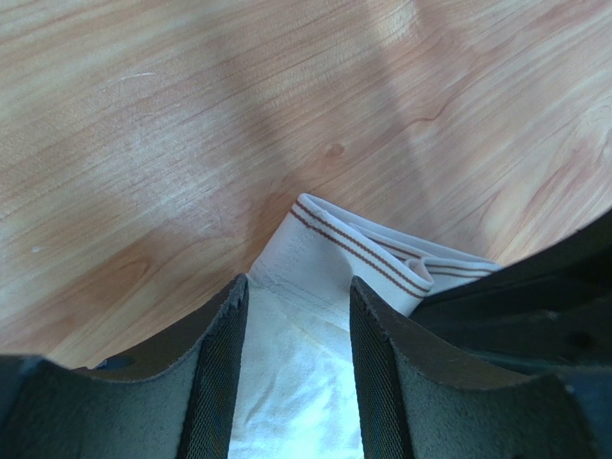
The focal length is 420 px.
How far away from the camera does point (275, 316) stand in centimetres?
16.2

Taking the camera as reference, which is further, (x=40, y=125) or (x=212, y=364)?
(x=40, y=125)

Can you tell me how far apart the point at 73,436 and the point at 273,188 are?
12.1 centimetres

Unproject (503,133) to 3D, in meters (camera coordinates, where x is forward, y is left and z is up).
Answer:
(0.228, -0.108, 0.053)

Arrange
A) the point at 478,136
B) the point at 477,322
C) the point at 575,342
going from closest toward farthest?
the point at 575,342 < the point at 477,322 < the point at 478,136

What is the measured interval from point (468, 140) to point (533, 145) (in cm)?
6.2

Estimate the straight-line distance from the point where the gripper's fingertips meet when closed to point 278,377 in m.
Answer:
0.045

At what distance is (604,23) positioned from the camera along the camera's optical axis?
269 mm

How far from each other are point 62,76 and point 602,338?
158 millimetres

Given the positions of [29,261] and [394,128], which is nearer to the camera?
[29,261]

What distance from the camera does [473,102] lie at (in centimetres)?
21.0

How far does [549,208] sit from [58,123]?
10.73 inches

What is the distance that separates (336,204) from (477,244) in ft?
0.337

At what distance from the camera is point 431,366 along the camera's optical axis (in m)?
0.074

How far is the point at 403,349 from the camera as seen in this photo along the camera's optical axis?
0.084 meters

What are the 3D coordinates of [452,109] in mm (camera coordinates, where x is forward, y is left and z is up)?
(202, -71, 58)

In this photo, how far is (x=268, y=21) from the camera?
144 mm

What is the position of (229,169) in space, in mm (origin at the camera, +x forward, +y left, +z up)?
(144, 27, 21)

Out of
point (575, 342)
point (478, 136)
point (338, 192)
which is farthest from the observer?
point (478, 136)

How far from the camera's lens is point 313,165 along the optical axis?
0.534ft

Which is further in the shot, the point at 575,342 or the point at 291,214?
the point at 291,214

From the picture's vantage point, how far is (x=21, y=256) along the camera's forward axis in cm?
11.4

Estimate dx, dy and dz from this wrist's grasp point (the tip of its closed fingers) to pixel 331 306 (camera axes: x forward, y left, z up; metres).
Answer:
(0.014, -0.013, -0.010)

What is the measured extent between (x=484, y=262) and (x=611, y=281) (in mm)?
99

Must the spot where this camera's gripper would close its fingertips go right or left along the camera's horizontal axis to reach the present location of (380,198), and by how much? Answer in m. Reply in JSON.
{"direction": "right", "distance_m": 0.036}

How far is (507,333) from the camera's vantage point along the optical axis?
0.129m

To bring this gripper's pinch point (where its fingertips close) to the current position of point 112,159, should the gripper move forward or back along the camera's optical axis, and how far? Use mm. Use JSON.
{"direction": "back", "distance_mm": 26}
